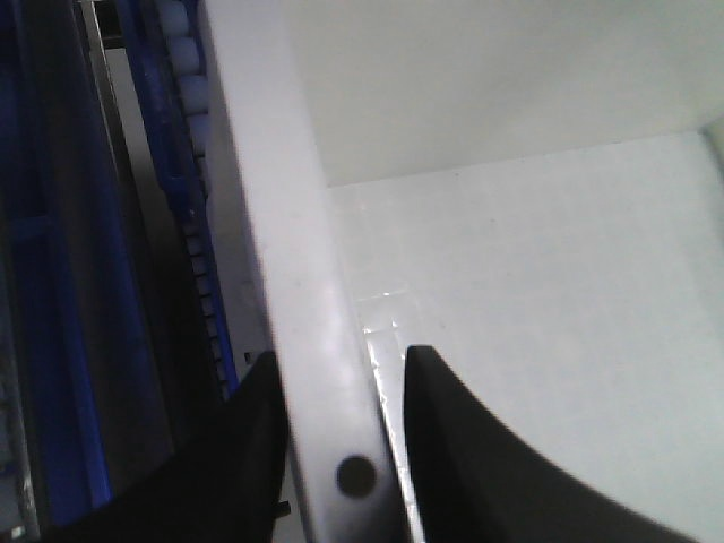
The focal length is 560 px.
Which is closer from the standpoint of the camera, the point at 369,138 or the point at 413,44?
the point at 413,44

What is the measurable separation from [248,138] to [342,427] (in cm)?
5.7

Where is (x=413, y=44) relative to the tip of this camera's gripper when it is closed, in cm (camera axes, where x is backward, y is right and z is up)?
(-9.4, 2.4, 10.8)

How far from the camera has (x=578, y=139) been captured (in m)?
0.361

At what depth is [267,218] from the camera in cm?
10.5

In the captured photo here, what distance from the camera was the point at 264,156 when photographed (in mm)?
109

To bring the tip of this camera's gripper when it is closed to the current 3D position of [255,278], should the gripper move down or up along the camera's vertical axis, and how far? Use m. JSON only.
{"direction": "up", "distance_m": 0.024}

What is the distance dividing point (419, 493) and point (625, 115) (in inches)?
12.22

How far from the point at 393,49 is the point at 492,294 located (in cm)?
17.6

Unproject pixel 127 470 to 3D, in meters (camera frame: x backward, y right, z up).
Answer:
(-0.270, -0.106, -0.106)

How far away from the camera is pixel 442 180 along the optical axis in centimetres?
35.0

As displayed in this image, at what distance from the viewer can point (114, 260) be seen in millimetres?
304

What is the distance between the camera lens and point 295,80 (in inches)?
4.52

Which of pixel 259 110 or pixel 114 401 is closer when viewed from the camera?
pixel 259 110

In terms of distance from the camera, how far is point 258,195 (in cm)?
10.6

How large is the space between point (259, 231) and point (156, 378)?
21.4cm

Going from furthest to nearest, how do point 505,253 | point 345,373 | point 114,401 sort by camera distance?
point 505,253 > point 114,401 > point 345,373

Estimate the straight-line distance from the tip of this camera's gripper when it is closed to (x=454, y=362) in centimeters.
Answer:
25.0

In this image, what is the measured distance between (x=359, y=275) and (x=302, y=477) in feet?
0.765

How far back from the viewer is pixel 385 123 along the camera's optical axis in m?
0.278

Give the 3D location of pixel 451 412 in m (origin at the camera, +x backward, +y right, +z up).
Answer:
(-0.090, 0.016, -0.026)

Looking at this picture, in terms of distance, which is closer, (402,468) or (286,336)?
(286,336)

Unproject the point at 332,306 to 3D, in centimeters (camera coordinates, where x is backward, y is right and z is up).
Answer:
(-10.1, -0.3, -1.1)

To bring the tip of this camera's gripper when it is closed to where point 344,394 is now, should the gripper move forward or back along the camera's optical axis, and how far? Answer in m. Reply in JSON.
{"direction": "back", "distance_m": 0.025}

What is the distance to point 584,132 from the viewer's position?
35.2cm

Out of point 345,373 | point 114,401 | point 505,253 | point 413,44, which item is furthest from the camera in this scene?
point 505,253

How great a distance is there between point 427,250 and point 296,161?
0.774 feet
